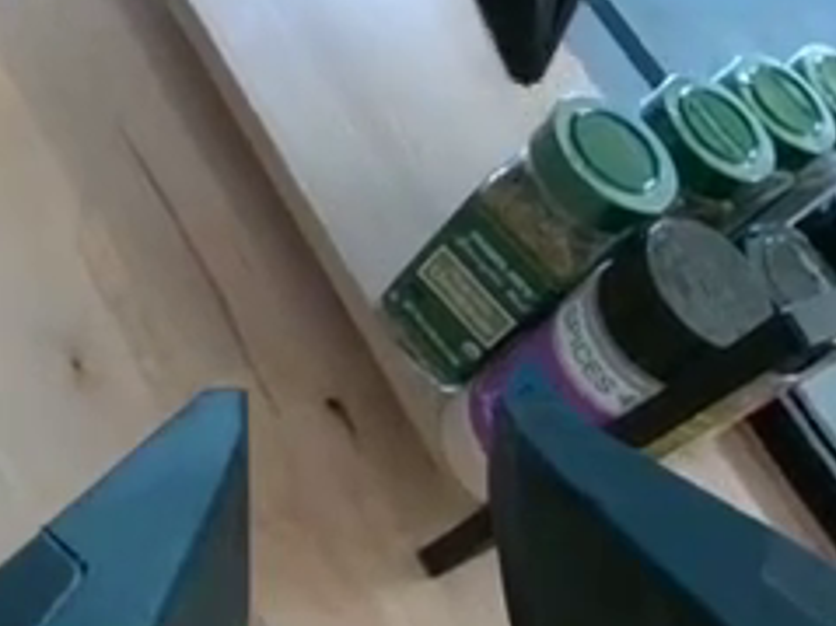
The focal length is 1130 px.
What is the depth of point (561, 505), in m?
0.085
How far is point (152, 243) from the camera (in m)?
0.439
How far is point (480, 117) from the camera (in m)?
0.495
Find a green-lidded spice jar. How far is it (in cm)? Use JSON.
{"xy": [578, 190], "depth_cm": 33.1}
